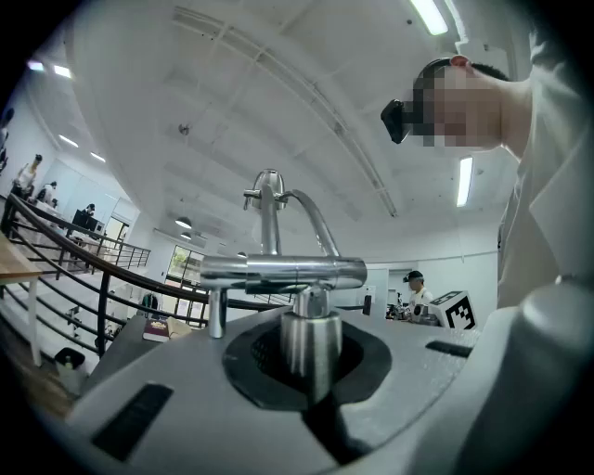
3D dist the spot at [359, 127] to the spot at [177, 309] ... 10.92 metres.
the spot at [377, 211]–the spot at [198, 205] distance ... 6.92 metres.
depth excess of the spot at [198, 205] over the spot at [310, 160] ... 2.39 metres.
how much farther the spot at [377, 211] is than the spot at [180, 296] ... 3.08 metres.
